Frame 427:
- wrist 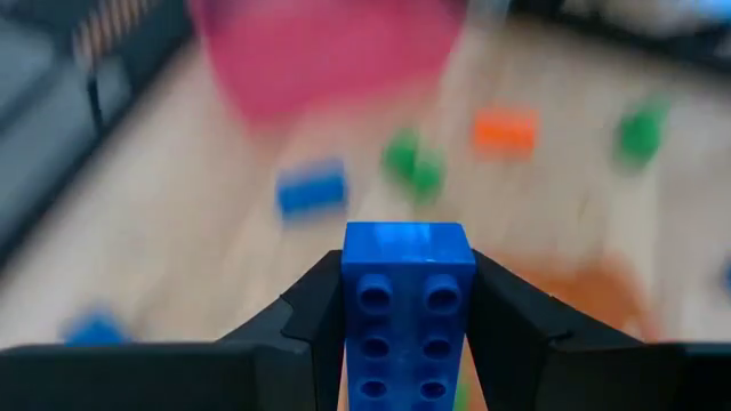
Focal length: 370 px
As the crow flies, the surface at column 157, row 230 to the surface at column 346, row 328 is 0.326m.
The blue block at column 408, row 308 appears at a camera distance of 0.089m.
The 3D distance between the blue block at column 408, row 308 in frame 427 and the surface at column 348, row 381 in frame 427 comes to 0.028m.
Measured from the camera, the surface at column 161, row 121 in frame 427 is 0.410m away.
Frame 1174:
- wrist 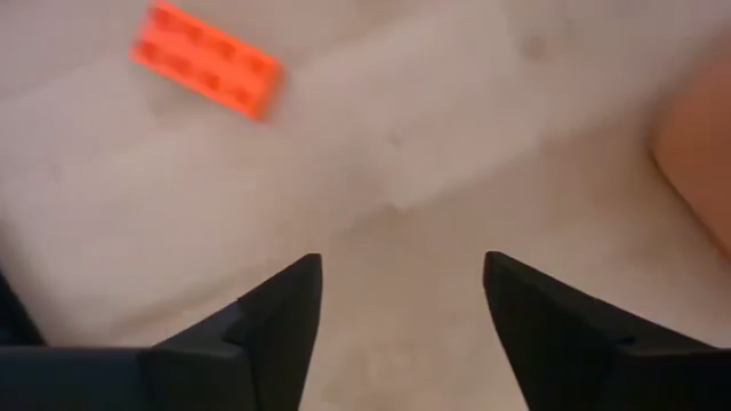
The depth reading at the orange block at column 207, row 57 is 0.172m.
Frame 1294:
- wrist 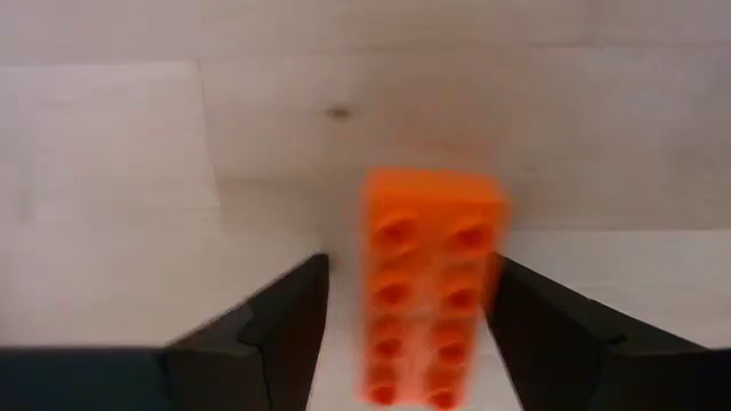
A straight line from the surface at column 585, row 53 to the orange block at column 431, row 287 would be 0.064m long.
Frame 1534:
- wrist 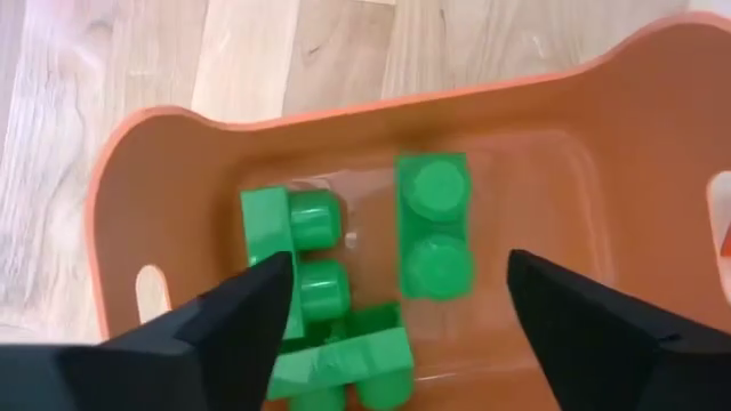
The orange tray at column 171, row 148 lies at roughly 0.121m from the camera.
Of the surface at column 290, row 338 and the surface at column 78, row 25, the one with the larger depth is the surface at column 78, row 25.
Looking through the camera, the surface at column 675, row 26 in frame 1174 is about 0.209m away.
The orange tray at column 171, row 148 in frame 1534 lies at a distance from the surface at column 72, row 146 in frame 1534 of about 0.109m.
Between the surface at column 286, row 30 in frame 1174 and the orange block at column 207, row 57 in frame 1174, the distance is 0.045m.
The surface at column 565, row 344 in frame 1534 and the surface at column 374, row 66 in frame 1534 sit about 0.146m from each other.
